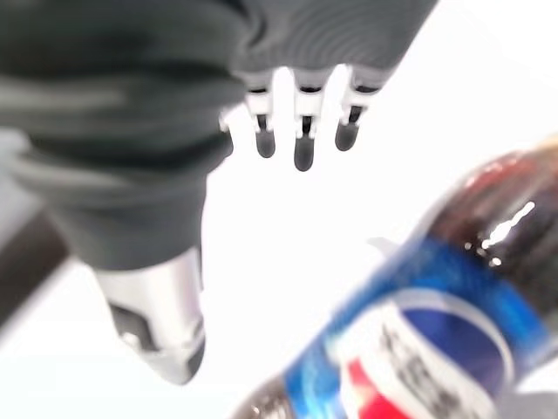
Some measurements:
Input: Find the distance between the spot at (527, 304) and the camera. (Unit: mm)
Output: 85 millimeters
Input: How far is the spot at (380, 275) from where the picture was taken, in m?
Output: 0.104 meters
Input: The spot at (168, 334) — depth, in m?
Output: 0.075 meters
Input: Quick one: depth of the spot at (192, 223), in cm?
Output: 6.6 centimeters
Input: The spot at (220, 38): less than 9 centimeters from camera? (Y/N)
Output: Y
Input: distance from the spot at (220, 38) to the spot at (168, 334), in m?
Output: 0.070 meters
